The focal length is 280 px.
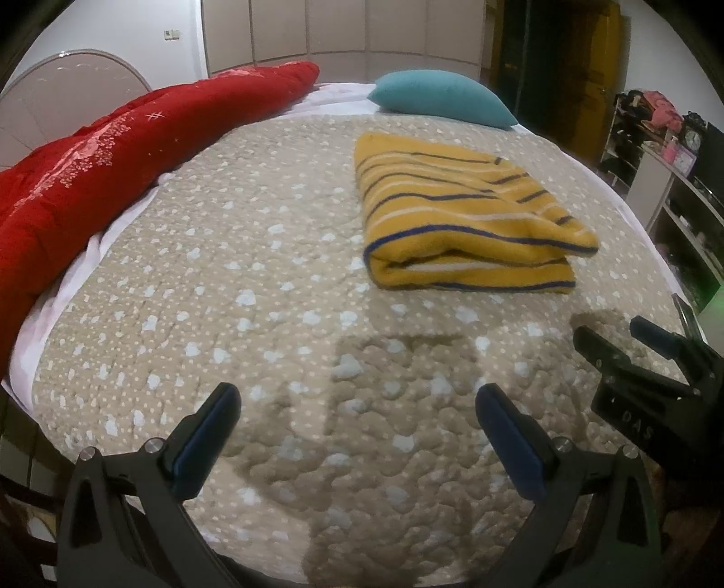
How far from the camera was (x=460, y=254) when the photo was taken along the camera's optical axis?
0.193 metres

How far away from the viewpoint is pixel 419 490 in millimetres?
125

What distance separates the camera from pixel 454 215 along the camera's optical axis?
0.181 metres

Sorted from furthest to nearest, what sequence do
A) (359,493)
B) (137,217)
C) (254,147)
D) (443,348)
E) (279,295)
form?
(254,147) → (137,217) → (279,295) → (443,348) → (359,493)

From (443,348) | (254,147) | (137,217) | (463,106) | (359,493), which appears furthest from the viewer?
(463,106)

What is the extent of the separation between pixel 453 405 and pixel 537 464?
0.103 meters

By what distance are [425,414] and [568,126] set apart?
118.58 inches

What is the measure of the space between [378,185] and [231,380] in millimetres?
190

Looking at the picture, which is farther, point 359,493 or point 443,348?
point 443,348

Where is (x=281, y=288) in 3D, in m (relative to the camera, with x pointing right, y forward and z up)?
(-0.066, 0.220, 0.012)

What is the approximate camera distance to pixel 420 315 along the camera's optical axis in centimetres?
20.1

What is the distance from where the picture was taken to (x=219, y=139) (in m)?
0.475

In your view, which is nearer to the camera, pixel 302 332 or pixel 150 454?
pixel 150 454

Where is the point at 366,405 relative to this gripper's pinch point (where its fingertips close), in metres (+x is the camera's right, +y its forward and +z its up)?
(0.003, 0.027, -0.026)

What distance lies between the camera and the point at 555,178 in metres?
0.384

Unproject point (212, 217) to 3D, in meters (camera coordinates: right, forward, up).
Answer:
(-0.182, 0.291, 0.104)

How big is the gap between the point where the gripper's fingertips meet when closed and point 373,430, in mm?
43

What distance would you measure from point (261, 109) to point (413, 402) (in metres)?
0.761

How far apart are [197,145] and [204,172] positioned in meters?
0.157

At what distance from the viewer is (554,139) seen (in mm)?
1919

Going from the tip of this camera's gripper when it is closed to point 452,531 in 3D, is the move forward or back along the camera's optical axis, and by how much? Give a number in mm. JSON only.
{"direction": "back", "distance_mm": 23}

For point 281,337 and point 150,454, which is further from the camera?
point 281,337

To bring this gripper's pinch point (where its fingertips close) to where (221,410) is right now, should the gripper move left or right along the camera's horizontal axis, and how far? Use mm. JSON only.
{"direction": "left", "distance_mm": 54}

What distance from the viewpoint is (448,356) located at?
0.585ft

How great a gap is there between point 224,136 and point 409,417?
0.650 m

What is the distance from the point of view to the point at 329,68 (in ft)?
4.461

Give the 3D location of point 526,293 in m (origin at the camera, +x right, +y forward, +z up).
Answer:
(0.145, 0.212, 0.008)
